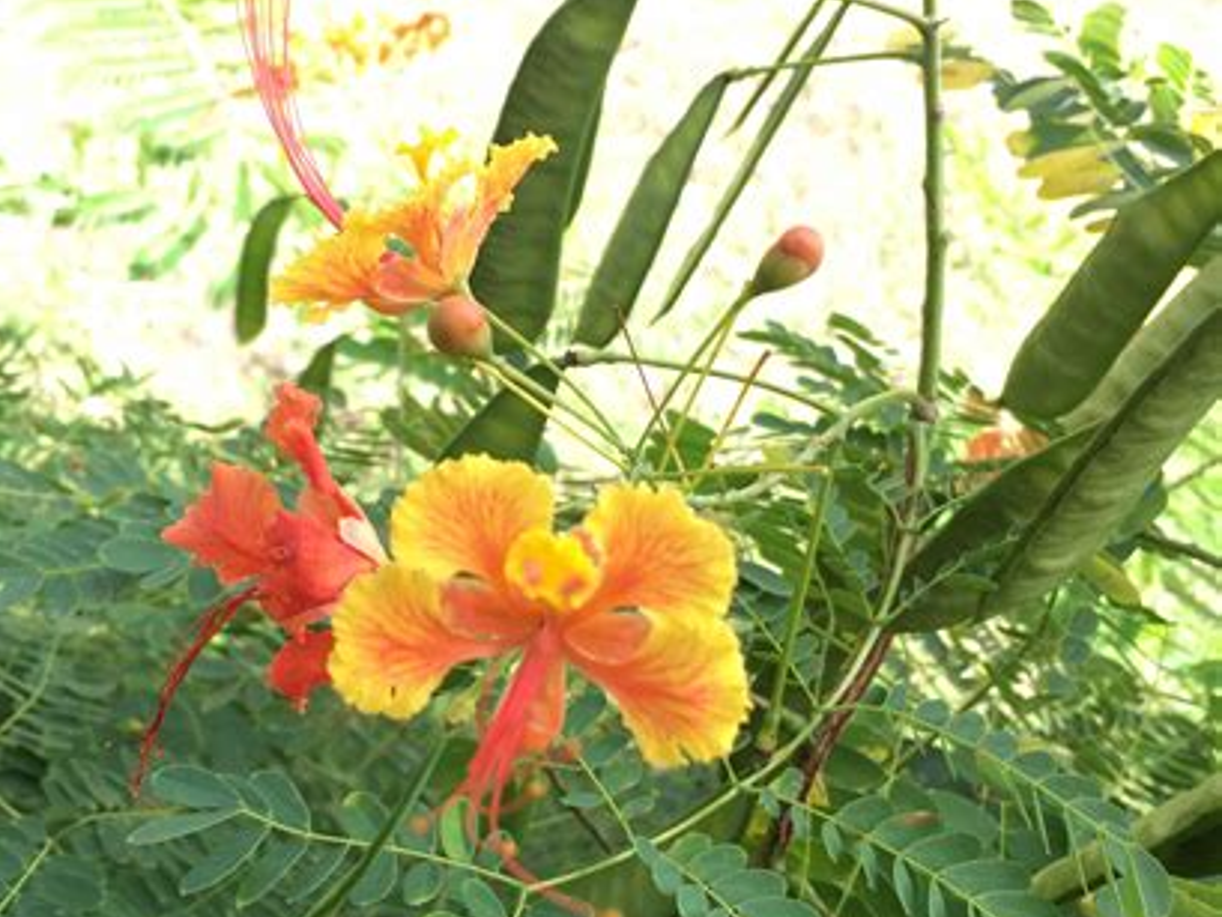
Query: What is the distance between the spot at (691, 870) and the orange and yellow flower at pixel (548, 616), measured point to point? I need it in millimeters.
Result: They're about 35mm apart.
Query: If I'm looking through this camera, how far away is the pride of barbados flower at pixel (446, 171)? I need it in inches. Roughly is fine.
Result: The pride of barbados flower at pixel (446, 171) sits about 16in away.
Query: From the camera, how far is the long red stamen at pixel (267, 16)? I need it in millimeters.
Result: That's 461mm.
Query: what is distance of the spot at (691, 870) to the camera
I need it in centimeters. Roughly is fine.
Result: The depth is 37cm.
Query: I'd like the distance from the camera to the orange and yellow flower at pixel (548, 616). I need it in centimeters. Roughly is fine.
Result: Around 37cm.
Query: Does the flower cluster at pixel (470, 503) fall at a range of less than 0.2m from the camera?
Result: No
